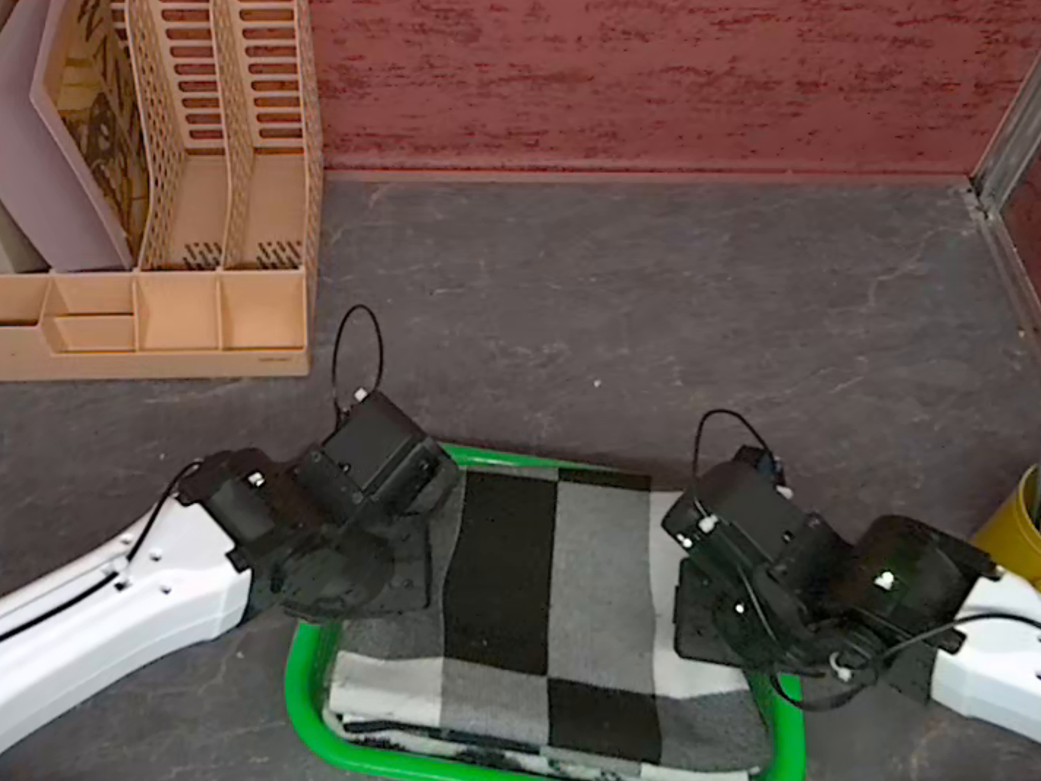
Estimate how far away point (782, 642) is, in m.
0.609
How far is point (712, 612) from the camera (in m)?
0.705
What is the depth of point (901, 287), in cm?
114.1
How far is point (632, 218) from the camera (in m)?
1.201
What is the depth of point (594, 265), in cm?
116.2
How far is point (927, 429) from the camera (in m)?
1.030
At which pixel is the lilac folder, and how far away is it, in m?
(46, 204), 1.043 m
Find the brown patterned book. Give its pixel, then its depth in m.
(94, 78), 1.026 m
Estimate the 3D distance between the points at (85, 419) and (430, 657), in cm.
45.1
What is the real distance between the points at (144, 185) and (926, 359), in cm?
81.6
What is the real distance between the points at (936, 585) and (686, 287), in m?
0.618
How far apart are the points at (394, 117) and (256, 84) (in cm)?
15.8
